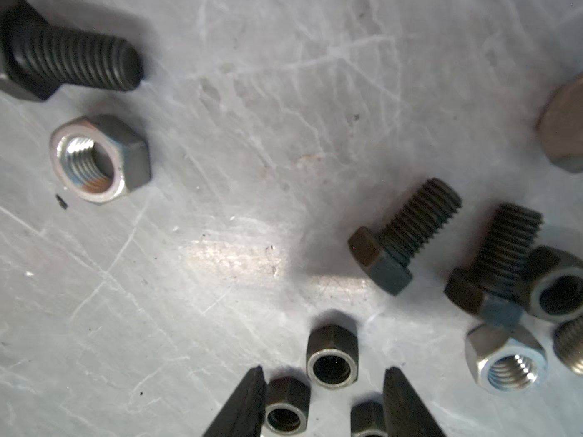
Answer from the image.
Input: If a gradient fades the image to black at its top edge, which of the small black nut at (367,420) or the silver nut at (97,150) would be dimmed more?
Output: the silver nut
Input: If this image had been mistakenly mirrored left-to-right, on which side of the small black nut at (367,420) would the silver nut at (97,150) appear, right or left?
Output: right
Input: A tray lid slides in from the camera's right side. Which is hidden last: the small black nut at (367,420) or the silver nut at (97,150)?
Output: the silver nut
